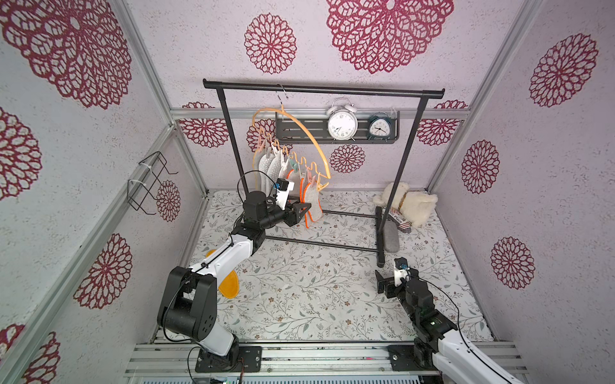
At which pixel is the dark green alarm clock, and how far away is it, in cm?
(380, 125), 91.8 cm
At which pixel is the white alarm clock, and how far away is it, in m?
(342, 116), 0.887 m
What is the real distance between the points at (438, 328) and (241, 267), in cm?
70.0
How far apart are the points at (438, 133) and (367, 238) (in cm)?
55.5
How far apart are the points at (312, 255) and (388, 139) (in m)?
0.561
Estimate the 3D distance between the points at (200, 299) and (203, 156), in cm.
84.0
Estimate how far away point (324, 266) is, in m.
0.968
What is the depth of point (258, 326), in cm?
82.1
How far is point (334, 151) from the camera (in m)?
1.117
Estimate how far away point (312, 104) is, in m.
0.933
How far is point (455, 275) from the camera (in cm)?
94.4
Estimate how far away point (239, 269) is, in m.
0.957
